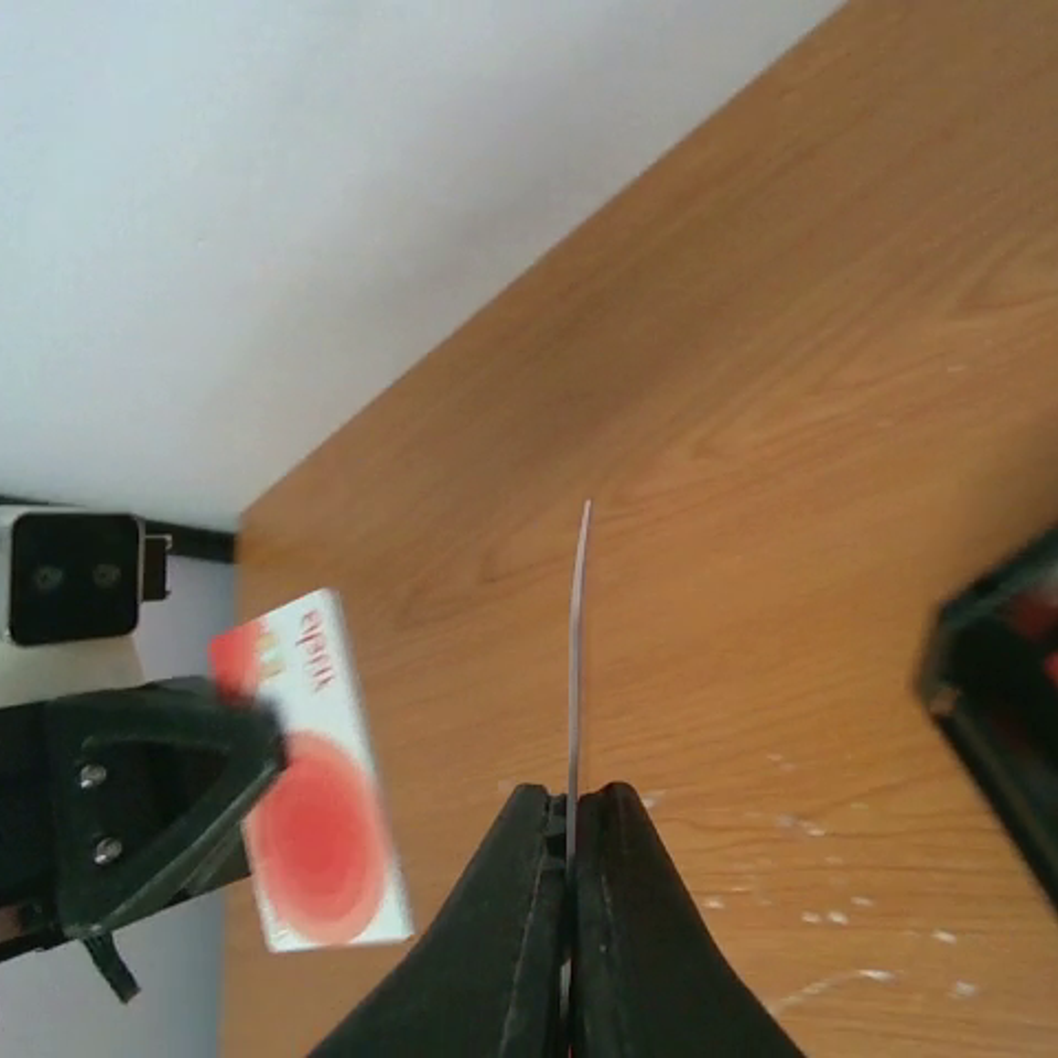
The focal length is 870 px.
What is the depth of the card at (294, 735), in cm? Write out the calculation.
True span ≈ 8.3 cm
Opposite edges: (266, 614), (343, 945)
Span in pixels = √((343 − 266)² + (945 − 614)²) = 340 px
Depth = focal length × true span / span in pixels = 870 × 8.3 / 340 = 21.2 cm
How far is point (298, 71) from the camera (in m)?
0.450
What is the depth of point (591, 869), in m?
0.072
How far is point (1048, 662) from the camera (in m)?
0.295
